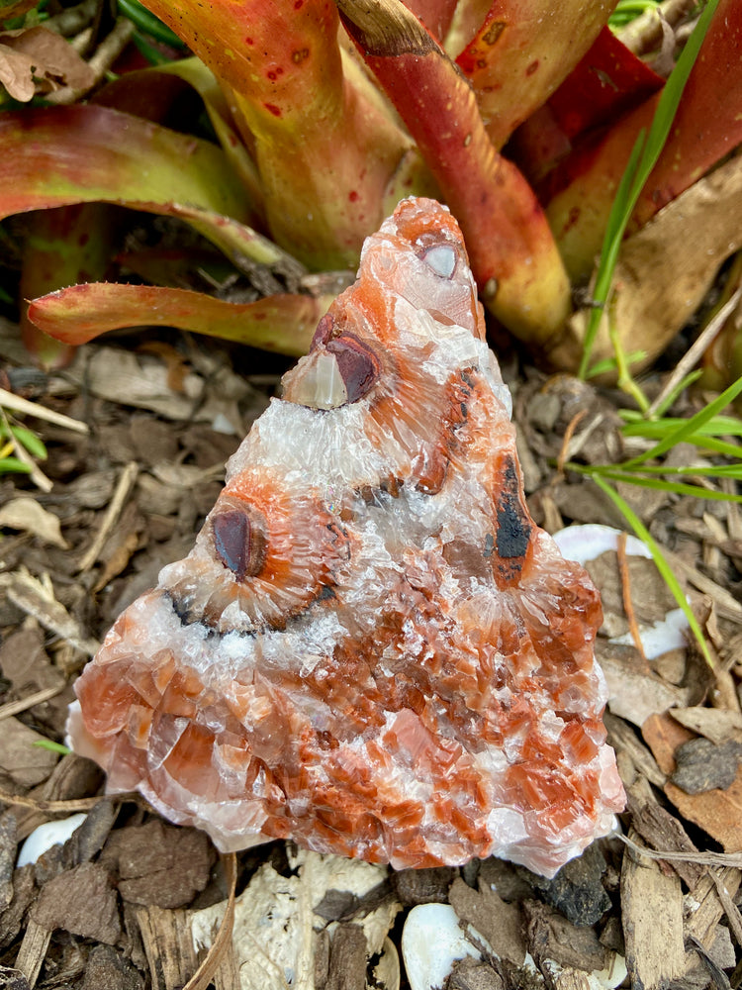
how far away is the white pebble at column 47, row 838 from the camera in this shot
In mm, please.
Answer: about 221 mm
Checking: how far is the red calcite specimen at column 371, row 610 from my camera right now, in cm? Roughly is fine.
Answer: about 19 cm
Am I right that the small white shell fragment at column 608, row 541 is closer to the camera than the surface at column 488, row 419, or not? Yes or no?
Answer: no
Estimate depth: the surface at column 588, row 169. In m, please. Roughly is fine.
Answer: about 0.25 m
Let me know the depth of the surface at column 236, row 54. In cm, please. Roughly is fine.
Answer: about 20 cm
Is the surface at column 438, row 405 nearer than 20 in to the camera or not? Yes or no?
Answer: yes
